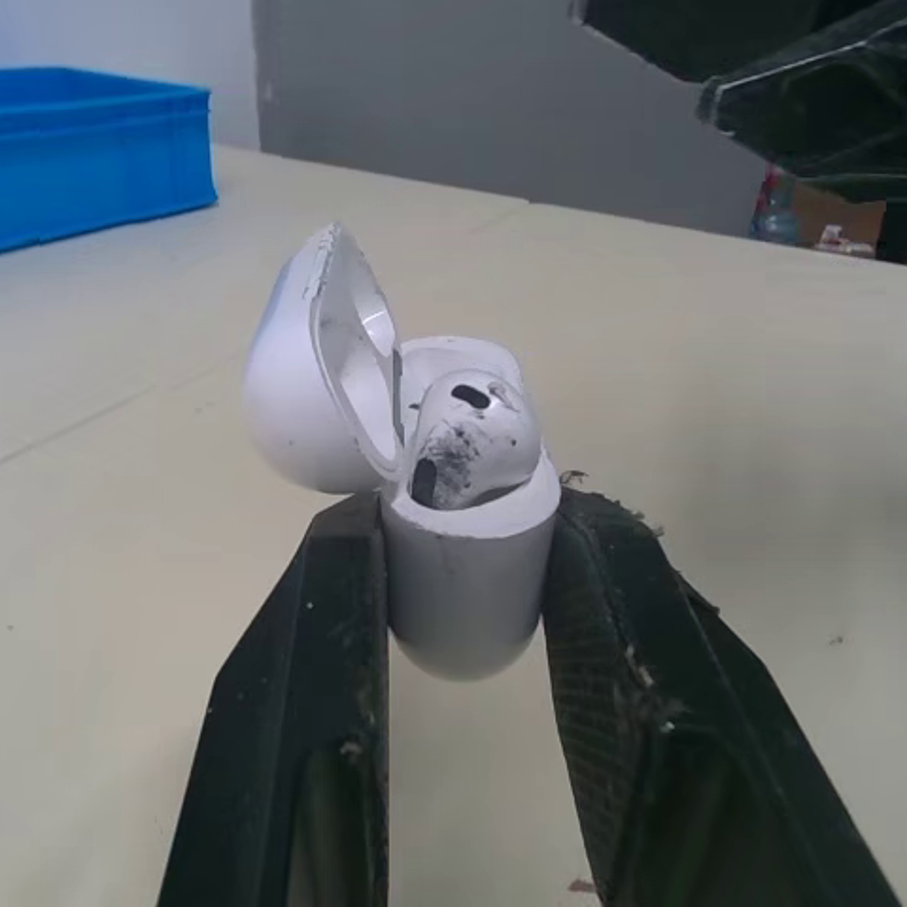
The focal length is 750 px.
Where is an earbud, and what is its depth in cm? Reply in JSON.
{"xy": [475, 443], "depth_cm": 7.7}
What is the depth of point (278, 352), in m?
0.07
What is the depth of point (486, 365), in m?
0.09
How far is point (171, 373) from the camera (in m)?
0.32
